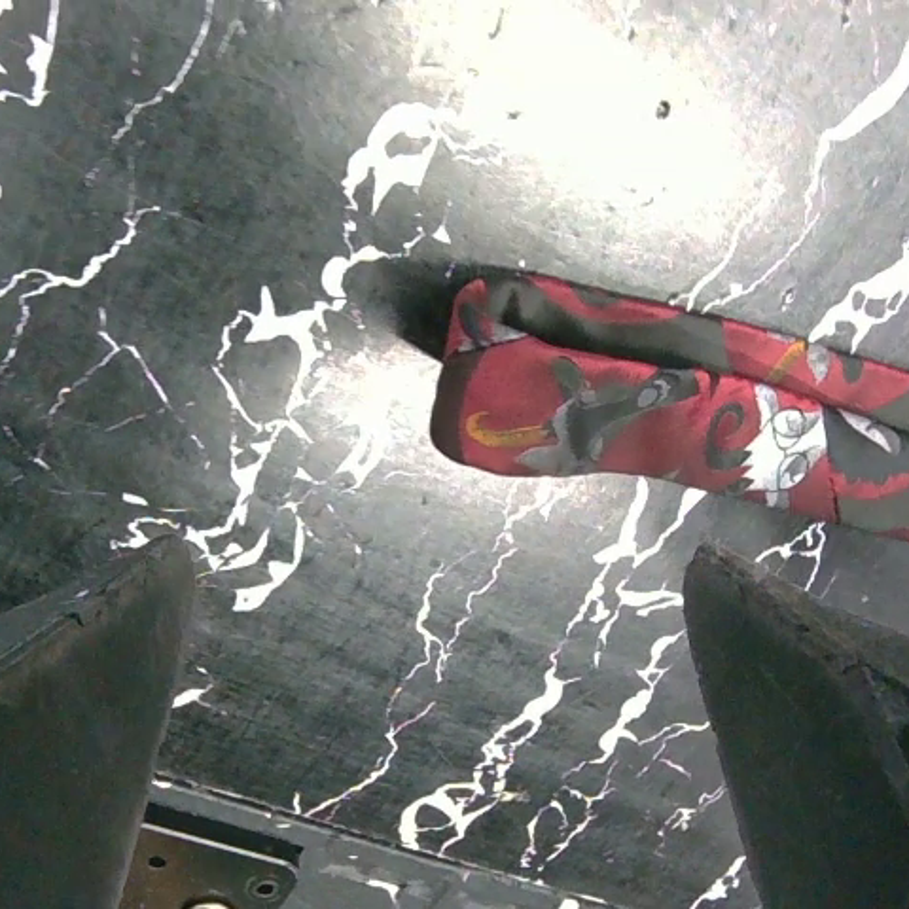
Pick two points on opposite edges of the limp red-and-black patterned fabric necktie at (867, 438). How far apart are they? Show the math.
Physical size ≈ 4.9 cm
Edges: (848, 525), (884, 364)
Size in pixels = √((884 - 848)² + (525 - 364)²) = 165 px
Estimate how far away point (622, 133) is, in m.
0.20
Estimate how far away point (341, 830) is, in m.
0.29
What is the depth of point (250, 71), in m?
0.18
